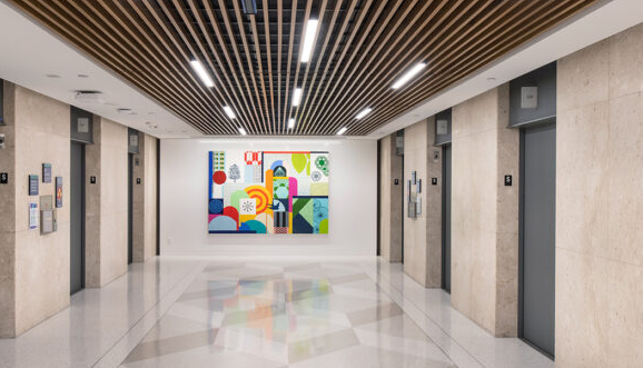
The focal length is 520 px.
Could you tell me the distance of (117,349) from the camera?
5907 millimetres

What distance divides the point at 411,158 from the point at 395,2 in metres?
7.48

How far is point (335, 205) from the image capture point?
47.9 ft

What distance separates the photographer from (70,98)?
710cm

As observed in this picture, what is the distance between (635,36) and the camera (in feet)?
14.1

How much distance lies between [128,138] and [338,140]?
5.77 m

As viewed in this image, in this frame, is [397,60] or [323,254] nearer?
[397,60]

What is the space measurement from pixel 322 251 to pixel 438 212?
5207 millimetres

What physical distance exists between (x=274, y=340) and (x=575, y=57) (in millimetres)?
4549

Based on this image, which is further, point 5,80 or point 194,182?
point 194,182

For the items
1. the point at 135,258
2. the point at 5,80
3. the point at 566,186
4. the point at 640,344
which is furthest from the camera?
the point at 135,258

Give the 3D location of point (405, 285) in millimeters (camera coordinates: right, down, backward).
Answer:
(1621, 1972, -10334)

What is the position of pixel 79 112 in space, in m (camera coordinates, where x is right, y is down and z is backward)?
(-4.21, -1.24, -8.78)

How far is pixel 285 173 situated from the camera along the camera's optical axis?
47.2ft

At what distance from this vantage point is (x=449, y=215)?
976cm

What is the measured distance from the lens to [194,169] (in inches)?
559

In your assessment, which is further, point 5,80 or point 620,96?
point 5,80

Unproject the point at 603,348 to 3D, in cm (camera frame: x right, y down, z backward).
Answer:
(238, 140, -463)

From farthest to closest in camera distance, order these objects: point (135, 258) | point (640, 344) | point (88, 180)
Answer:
point (135, 258) > point (88, 180) > point (640, 344)

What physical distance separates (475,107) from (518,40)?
299 centimetres

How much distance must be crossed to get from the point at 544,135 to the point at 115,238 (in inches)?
316

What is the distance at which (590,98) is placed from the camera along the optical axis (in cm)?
489

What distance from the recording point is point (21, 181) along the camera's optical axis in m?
6.40
